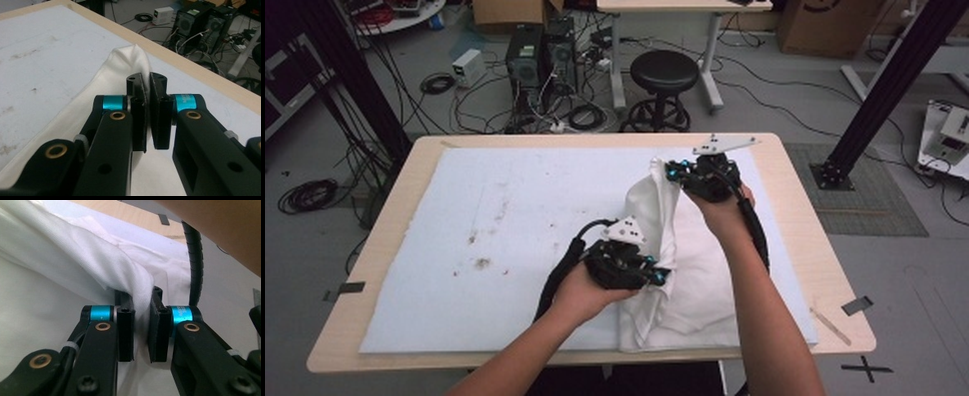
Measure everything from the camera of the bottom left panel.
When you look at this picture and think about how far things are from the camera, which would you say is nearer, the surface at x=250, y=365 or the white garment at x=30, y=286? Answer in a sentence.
Of the two, the surface at x=250, y=365 and the white garment at x=30, y=286, the one nearest the camera is the surface at x=250, y=365.
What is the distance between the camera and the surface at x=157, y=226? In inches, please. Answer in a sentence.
The distance from the camera to the surface at x=157, y=226 is 16.2 in.
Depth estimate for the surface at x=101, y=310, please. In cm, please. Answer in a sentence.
From the viewpoint of this photo, the surface at x=101, y=310 is 8.9 cm away.
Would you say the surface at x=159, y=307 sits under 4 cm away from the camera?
no
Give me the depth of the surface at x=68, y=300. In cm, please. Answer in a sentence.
The camera sees the surface at x=68, y=300 at a depth of 22.4 cm.
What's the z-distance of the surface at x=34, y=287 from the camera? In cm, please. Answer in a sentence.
The distance from the camera to the surface at x=34, y=287 is 22.1 cm.
